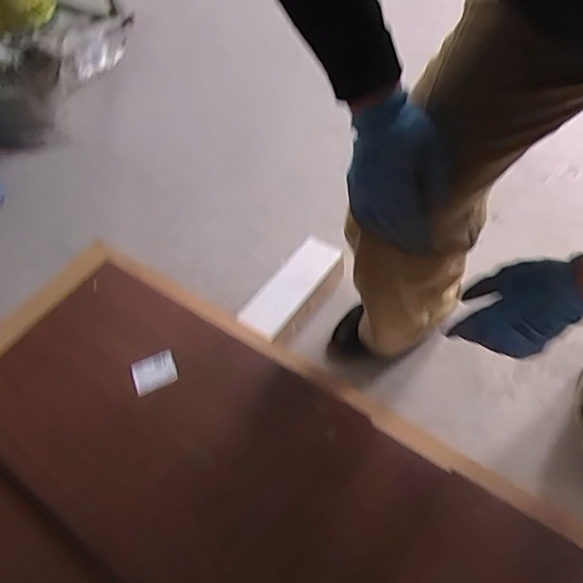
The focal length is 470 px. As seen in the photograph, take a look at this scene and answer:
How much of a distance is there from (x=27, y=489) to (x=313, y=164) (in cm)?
106.4

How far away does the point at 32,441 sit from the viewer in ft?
1.85

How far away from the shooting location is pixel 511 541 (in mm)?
600

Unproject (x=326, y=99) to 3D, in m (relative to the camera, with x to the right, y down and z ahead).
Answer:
(0.108, -0.590, 1.455)

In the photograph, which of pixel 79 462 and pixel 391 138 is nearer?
pixel 391 138

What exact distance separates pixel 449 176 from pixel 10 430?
1.857ft

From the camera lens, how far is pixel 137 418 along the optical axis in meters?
0.63

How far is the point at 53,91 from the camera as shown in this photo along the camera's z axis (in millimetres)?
1473

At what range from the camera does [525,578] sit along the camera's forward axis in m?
0.57

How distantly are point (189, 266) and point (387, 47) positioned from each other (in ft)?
2.19

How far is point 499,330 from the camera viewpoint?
1.665 ft

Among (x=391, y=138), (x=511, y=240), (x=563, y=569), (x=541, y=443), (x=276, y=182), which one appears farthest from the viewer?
(x=276, y=182)

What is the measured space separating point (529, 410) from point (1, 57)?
1.54m

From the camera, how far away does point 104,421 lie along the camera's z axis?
0.61m

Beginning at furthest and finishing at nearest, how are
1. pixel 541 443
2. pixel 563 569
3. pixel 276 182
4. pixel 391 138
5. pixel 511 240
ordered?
pixel 276 182 → pixel 511 240 → pixel 541 443 → pixel 563 569 → pixel 391 138

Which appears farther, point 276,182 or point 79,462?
point 276,182

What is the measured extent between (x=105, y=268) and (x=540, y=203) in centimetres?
102.9

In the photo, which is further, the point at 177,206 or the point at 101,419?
the point at 177,206

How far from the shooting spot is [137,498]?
2.075ft

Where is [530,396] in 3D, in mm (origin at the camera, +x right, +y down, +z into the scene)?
(416, 182, 821)

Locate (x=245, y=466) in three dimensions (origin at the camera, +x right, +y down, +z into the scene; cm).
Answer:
(-6.6, 24.7, 66.8)

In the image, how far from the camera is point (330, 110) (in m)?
1.43

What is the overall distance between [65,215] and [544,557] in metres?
1.25
